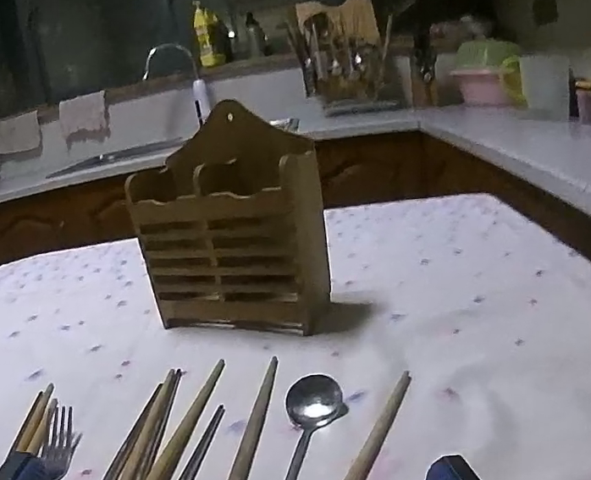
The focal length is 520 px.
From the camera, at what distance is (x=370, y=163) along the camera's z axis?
4.736ft

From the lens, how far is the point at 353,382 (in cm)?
32.7

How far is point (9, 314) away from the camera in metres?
0.535

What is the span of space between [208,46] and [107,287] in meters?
1.499

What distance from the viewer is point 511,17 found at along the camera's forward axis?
5.826 ft

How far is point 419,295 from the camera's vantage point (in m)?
0.439

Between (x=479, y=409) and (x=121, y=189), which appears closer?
(x=479, y=409)

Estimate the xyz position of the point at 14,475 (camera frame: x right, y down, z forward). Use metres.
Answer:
(-0.053, 0.044, 0.081)

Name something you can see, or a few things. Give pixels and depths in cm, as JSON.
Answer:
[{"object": "flowered tablecloth", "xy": [519, 411], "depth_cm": 26.9}, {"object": "wooden holder", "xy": [235, 242], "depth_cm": 39.9}]

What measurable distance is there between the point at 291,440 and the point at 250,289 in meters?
0.152

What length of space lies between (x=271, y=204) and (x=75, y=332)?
0.782 feet

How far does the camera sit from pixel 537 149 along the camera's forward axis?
0.779m

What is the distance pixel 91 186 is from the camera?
146.9cm

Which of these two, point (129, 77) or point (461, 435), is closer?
point (461, 435)

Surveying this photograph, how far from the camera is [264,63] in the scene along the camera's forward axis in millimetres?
1869

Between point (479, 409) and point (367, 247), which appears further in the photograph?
point (367, 247)

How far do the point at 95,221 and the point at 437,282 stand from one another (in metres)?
1.275

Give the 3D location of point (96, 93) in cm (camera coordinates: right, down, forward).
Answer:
(-76.2, -59.8, 189.9)
